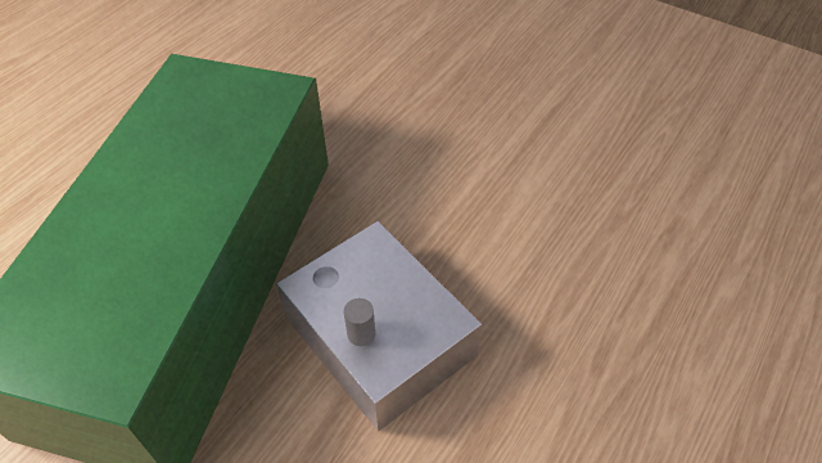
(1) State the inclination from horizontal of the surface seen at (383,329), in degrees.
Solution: 0°
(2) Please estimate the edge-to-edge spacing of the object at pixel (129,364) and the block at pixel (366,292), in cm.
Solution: 1.6 centimeters
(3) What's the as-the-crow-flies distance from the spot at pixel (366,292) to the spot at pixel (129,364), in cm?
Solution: 12.9 centimeters
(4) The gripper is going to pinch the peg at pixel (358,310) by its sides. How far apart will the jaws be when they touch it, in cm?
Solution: 1.5 centimeters
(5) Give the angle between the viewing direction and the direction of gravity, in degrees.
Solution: 38°
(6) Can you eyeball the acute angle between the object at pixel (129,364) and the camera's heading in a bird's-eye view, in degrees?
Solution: 15°
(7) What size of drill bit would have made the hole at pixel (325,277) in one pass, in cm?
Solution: 1.5 centimeters
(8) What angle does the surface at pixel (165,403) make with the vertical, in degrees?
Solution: 0°
